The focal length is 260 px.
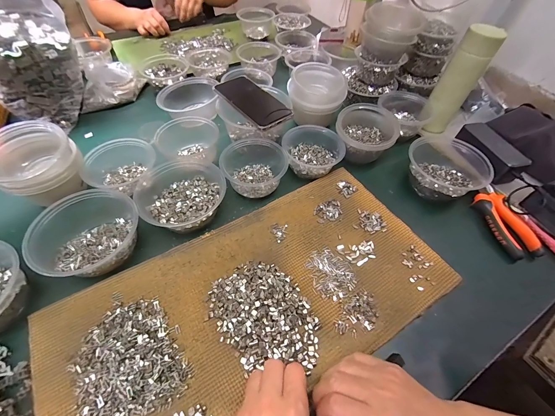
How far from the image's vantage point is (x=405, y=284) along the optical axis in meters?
0.377

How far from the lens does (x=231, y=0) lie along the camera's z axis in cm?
90.9

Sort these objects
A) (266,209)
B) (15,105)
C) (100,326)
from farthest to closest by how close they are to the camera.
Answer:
1. (15,105)
2. (266,209)
3. (100,326)

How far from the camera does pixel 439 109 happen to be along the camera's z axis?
55.4cm

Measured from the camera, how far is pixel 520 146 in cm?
52.2

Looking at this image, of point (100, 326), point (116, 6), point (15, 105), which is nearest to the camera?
point (100, 326)

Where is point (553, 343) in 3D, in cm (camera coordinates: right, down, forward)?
(37.3, 18.3, 35.7)

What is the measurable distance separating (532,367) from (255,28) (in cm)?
101.3

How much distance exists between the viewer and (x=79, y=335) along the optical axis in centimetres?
32.4

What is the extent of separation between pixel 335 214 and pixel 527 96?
1.703 feet

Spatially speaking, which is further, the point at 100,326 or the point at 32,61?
the point at 32,61

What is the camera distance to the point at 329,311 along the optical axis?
351mm

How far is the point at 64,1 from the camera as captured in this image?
3.081ft

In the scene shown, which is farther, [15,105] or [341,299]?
[15,105]

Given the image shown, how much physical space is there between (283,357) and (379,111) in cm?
45.9

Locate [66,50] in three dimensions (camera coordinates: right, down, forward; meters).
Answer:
(-0.412, -0.307, 0.515)

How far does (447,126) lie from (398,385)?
597 mm

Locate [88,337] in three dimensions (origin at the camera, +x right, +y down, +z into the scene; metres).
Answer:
(-0.228, 0.156, 0.319)

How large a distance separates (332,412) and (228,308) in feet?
0.536

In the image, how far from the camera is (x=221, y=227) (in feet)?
1.409

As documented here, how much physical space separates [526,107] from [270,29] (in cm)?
68.5

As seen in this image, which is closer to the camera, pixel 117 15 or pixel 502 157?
pixel 502 157

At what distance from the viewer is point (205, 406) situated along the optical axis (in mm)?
284
